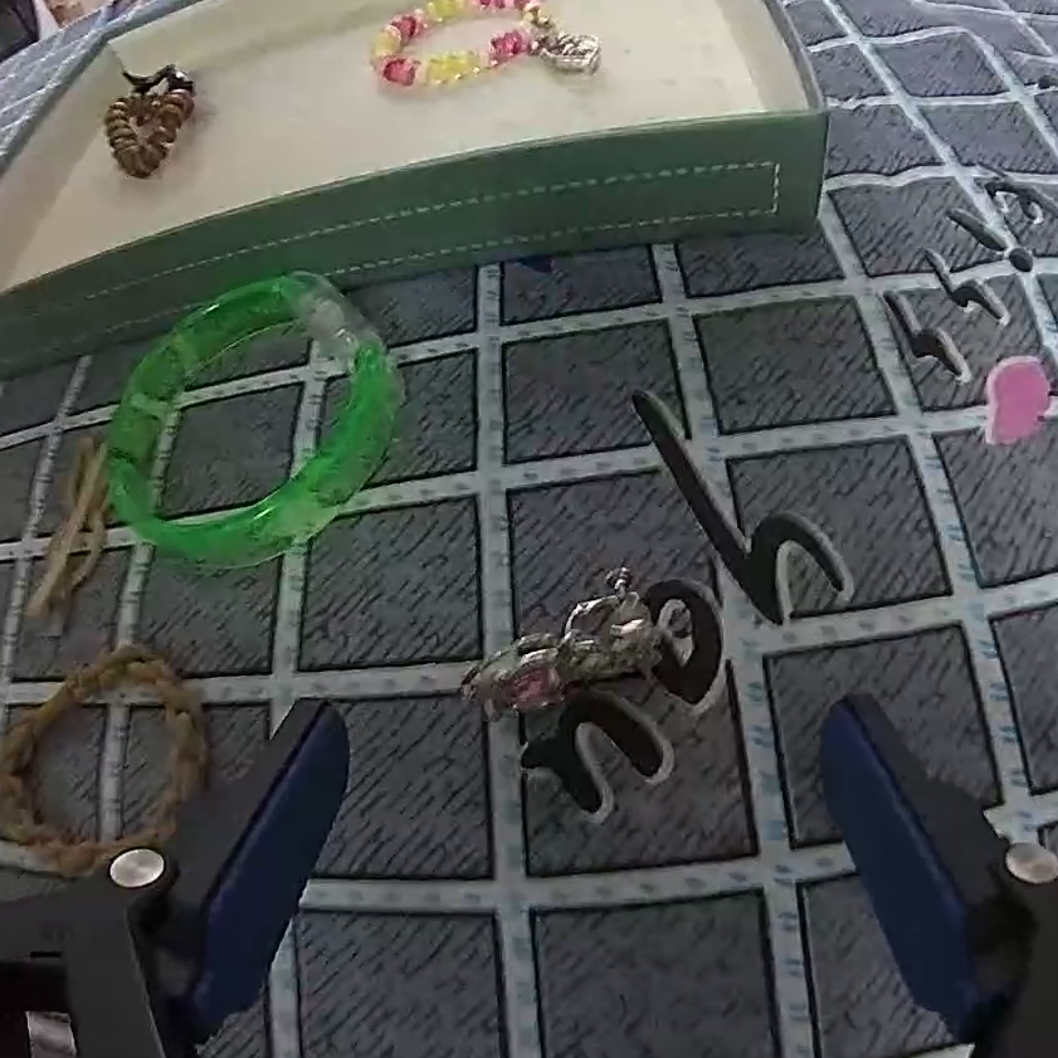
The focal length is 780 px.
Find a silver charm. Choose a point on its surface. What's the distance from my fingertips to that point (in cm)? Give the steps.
Where the fingertips would meet: at (586, 725), depth ≈ 12.9 cm
Silver charm: at (612, 638), depth ≈ 13.4 cm
Ahead = object depth − fingertip depth = 13.4 − 12.9 = 0.5 cm
Right of the fingertips ≈ 0.4 cm
Down from the fingertips ≈ -1.5 cm
Total distance = √(ahead² + right² + down²) = √(0.5² + 0.4² + (-1.5)²) = 1.6 cm
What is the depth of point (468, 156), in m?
0.155
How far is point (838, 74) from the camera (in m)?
0.210
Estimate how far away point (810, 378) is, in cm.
15.6
